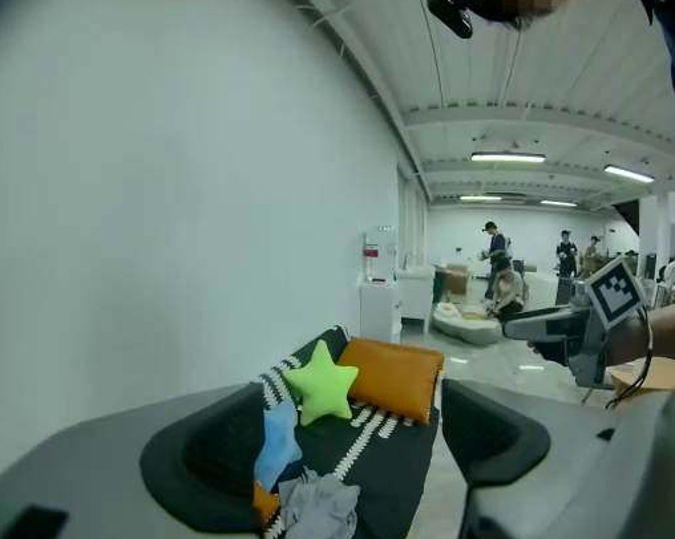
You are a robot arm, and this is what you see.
whether the point at (215,278) is farther from the viewer than the point at (177,300)
Reply YES or NO. -> YES
From the camera's point of view, which is nearer: the point at (384,337) or the point at (429,440)? -> point at (429,440)
Which one is closer to the lens, the point at (471,335) or the point at (219,317), in this image? -> point at (219,317)
I need the actual distance from the point at (429,440) to the point at (508,284), not the on-screen one. Use mm. Roughly is fine. -> 2591
Tell me how far it is between the point at (219,317) and the point at (177,300). Use mm. Roughly is fine. -> 163
Tell me the distance from the viewpoint to the point at (508,284). Use mm. Roughly is fine. -> 2243
Could you tell me how far apart the point at (384,337) and the point at (471,335) really are? Use mm. Roughly is fine. -> 1329
